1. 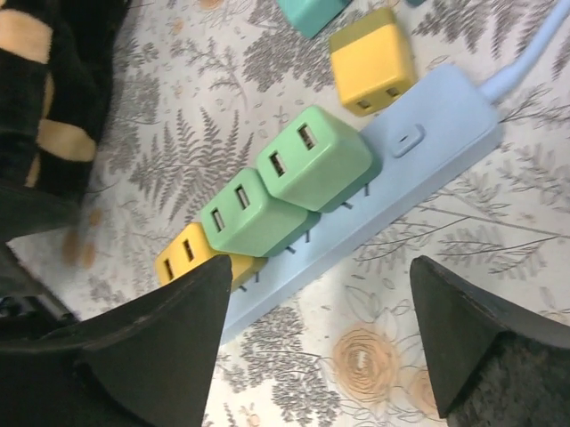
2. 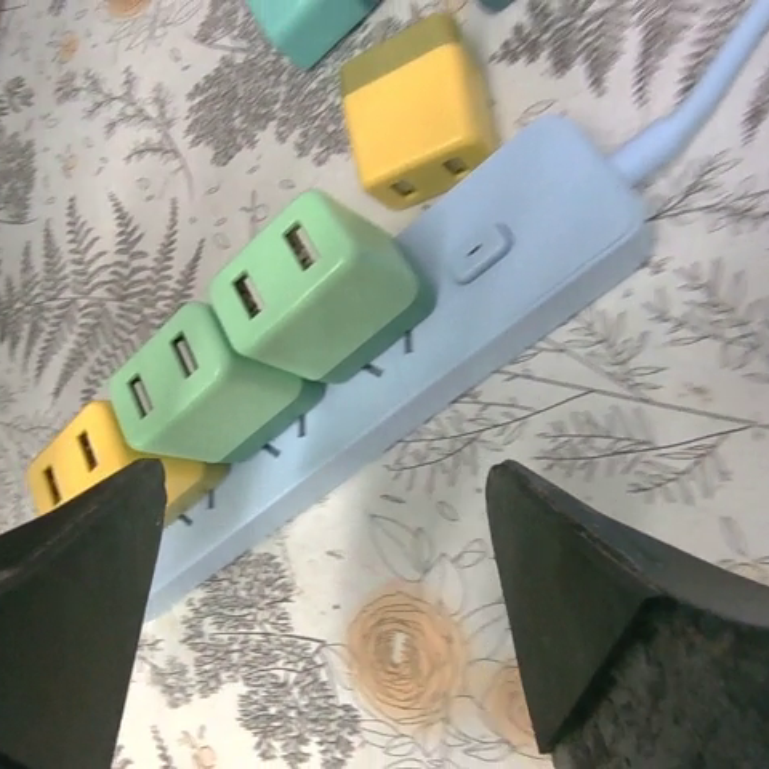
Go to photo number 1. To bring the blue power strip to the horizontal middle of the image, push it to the left.
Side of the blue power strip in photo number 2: right.
